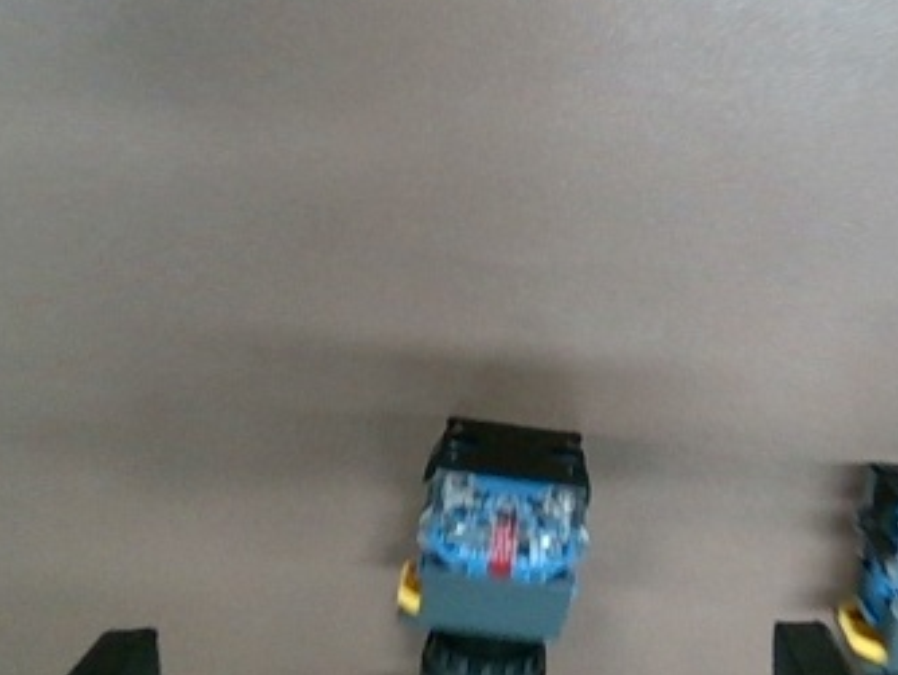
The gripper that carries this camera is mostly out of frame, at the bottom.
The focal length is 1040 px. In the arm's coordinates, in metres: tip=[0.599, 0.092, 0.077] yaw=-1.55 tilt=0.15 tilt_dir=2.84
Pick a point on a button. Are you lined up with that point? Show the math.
Button: at (487, 625)
Spot straight below the gripper: (491, 502)
Gap right in the picture ≈ -0.002 m
Gap up in the picture ≈ -0.028 m
Picture right, in the arm's axes = (cos(yaw), sin(yaw)) = (cos(-1.55), sin(-1.55)) = (0.021, -1.000)
Picture up, in the arm's axes = (-sin(yaw), cos(yaw)) = (1.000, 0.021)
Move = gap right × picture right + gap up × picture up = -0.002 × (0.021, -1.000) + (-0.028) × (1.000, 0.021) = (-0.028, 0.001) m
Goal = tip + move = (0.599, 0.092) + (-0.028, 0.001) = (0.571, 0.093) m
Distance to move = √((-0.028)² + 0.001²) = 0.028 m
Lined up (within 0.02 m)? 0.028 ≥ 0.02, so no
